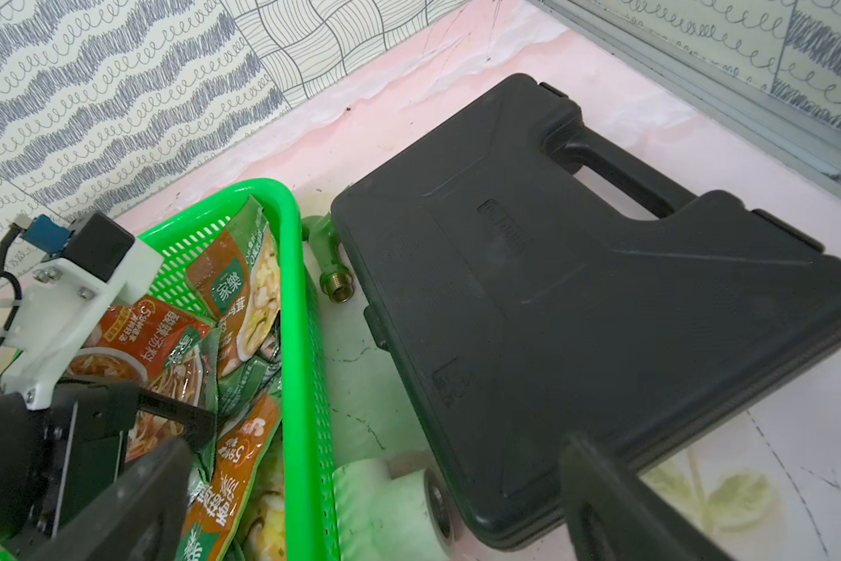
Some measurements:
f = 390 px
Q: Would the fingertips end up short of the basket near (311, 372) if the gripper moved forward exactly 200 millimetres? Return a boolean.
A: false
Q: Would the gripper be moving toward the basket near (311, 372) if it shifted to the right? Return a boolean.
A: false
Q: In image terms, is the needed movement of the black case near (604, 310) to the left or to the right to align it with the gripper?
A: left
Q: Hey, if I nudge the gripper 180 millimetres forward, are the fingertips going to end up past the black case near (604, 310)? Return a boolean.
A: true
